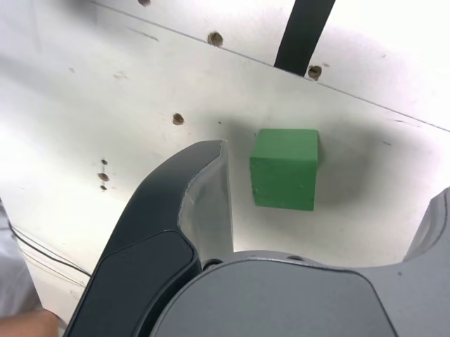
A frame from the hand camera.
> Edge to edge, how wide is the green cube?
Side to side, the width of the green cube is about 1.6 inches.
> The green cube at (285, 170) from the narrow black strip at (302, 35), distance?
A straight line from the green cube to the narrow black strip would be 3.1 inches long.
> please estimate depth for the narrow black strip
Seen from the camera, the narrow black strip lies at a depth of 6.2 inches.
